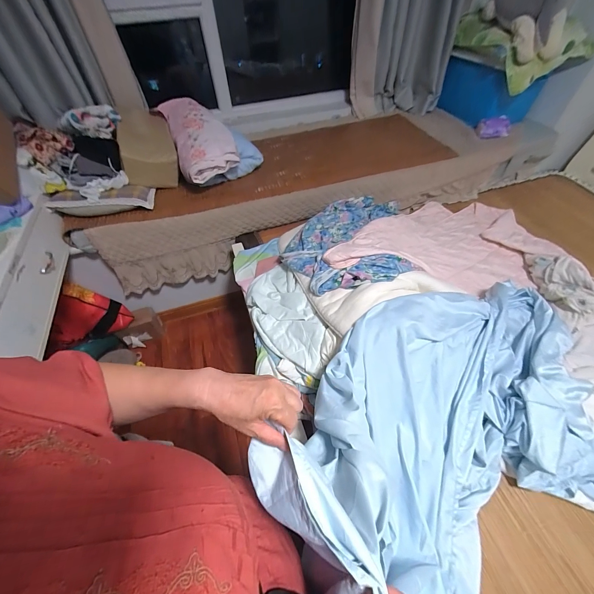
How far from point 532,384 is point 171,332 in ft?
5.317

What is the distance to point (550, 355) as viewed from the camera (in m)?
0.810

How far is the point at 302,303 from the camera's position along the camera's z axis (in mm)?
930

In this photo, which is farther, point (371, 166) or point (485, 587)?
point (371, 166)

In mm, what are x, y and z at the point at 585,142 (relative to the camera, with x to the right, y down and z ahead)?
(1663, -893, 1599)

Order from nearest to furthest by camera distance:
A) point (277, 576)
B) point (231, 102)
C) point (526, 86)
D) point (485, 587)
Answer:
point (277, 576)
point (485, 587)
point (526, 86)
point (231, 102)

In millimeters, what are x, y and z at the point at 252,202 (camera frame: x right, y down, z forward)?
(-189, -403, 1184)

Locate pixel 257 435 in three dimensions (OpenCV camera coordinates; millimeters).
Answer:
(-48, 169, 339)

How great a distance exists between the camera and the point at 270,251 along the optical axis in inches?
46.51

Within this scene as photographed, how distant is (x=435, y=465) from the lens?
655mm

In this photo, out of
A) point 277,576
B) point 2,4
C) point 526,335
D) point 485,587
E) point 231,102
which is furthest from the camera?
point 231,102

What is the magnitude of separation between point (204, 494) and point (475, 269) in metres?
1.310

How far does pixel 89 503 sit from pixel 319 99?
206.8 cm

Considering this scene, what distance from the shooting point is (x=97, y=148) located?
43.57 inches

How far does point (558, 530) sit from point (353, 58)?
204.4 cm

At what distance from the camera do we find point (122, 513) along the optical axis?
0.631 ft

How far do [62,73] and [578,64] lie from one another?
2361mm

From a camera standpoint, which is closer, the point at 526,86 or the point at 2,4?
the point at 2,4

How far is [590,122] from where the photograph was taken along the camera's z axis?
59.55 inches

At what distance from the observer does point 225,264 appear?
4.509 feet

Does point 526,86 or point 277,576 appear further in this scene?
point 526,86

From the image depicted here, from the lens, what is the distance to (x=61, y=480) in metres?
0.184

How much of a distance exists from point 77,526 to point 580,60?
231.6 cm
